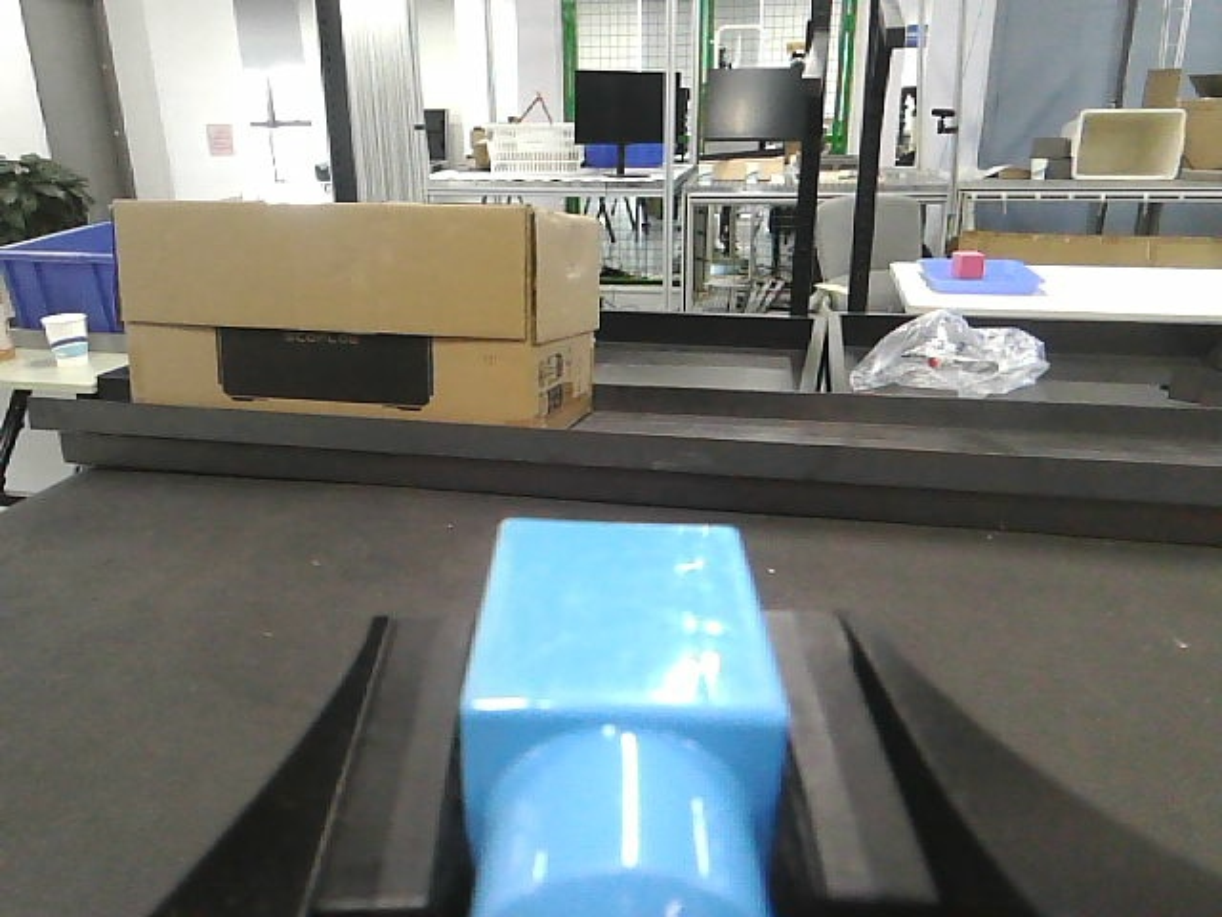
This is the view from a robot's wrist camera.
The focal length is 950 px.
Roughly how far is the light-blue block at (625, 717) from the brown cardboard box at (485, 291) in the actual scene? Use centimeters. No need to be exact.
The distance is about 87cm.
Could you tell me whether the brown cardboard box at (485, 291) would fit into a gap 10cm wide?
no
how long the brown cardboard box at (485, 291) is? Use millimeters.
Approximately 506mm.
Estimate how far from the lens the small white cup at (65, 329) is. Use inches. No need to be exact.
62in or so.
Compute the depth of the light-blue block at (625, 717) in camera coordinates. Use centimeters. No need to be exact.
I'd say 8cm.
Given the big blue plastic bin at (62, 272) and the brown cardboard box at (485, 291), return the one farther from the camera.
The farther one is the big blue plastic bin.
